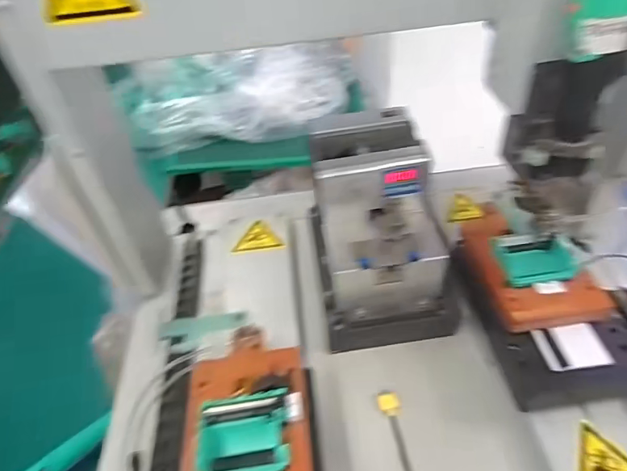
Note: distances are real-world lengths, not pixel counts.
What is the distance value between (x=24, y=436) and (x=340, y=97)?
0.982 metres

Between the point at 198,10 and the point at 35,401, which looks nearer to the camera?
the point at 198,10

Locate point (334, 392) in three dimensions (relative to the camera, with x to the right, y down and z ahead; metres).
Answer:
(0.023, 0.169, 0.500)

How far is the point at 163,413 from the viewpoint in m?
0.483

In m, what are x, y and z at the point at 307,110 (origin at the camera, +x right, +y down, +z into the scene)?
(-0.013, -0.317, 1.150)

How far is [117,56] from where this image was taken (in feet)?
1.553

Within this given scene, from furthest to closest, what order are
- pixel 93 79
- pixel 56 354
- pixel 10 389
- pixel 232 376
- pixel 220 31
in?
pixel 56 354, pixel 10 389, pixel 220 31, pixel 93 79, pixel 232 376

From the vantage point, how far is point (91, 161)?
0.487m

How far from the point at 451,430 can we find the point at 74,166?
18.26 inches

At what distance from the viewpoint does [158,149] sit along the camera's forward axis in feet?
4.038

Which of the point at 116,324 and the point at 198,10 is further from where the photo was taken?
the point at 116,324

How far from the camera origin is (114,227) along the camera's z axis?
53.7cm

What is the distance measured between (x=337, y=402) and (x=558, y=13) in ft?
1.351

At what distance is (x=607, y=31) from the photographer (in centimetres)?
31.8

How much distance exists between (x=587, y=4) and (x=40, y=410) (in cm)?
101.8

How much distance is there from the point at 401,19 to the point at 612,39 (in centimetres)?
29.7

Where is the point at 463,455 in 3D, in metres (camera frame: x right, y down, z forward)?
(0.142, 0.207, 0.435)

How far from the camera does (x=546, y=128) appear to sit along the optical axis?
394 mm

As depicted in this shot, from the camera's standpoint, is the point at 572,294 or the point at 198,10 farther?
the point at 198,10

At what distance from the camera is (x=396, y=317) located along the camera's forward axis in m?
0.503

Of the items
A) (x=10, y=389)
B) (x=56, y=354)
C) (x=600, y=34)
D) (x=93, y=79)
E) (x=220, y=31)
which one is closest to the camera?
(x=600, y=34)

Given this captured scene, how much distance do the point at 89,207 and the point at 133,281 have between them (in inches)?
4.54

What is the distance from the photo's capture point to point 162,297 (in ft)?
1.952
